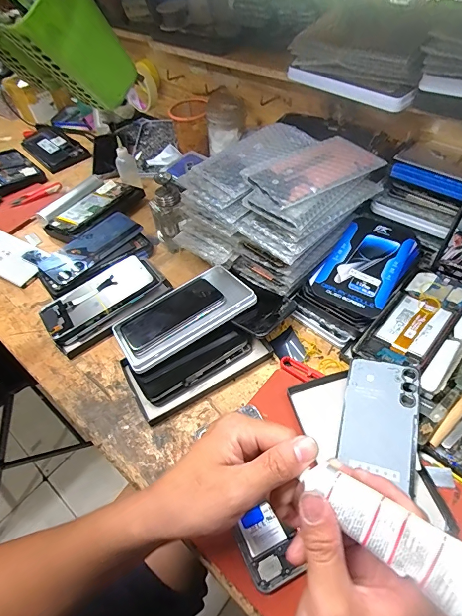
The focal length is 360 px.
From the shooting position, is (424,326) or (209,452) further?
(424,326)

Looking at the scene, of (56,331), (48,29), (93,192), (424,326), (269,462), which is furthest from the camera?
(93,192)

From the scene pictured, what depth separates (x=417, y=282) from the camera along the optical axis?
1.588 feet

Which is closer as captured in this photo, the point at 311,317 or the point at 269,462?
the point at 269,462

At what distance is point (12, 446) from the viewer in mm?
1058

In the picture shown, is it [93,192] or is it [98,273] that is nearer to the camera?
[98,273]

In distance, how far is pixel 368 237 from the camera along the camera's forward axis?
1.642ft

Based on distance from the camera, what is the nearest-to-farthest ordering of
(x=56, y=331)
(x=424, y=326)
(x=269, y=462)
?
(x=269, y=462)
(x=424, y=326)
(x=56, y=331)

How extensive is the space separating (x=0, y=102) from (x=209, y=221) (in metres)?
0.79

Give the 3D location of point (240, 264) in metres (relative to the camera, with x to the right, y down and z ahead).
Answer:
(0.014, -0.064, 0.534)

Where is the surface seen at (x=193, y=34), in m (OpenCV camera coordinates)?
(-0.061, -0.450, 0.599)

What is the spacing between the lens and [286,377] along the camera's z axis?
0.45 meters

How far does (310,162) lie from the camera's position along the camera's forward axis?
18.49 inches

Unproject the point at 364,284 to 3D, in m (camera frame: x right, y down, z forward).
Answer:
(0.170, -0.029, 0.463)

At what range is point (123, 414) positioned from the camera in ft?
1.42

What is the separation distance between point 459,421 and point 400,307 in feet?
0.48

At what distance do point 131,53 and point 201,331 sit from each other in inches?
25.79

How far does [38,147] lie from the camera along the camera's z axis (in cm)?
81.8

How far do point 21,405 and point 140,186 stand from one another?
0.77 metres

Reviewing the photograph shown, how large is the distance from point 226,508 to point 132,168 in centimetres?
65.5

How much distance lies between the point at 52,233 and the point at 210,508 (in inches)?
22.23

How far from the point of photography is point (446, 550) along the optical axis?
20.0 cm

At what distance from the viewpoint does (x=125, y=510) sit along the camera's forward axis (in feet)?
0.88
